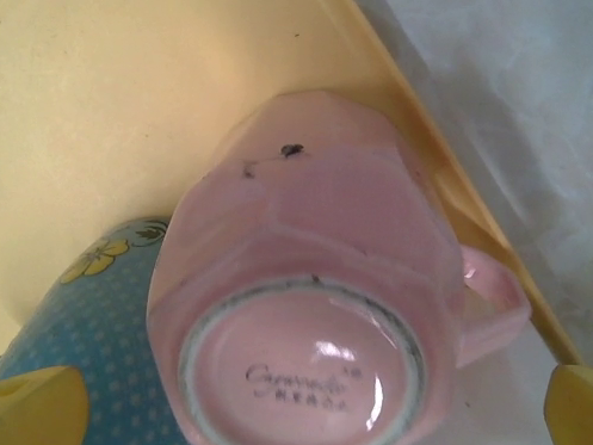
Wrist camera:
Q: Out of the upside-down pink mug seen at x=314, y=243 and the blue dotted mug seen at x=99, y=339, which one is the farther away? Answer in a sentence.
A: Checking the upside-down pink mug seen at x=314, y=243 against the blue dotted mug seen at x=99, y=339, the farther from the camera turns out to be the blue dotted mug.
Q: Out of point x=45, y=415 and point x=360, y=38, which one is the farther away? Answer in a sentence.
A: Checking point x=45, y=415 against point x=360, y=38, the farther from the camera turns out to be point x=360, y=38.
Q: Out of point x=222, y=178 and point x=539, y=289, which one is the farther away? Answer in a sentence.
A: Checking point x=222, y=178 against point x=539, y=289, the farther from the camera turns out to be point x=539, y=289.
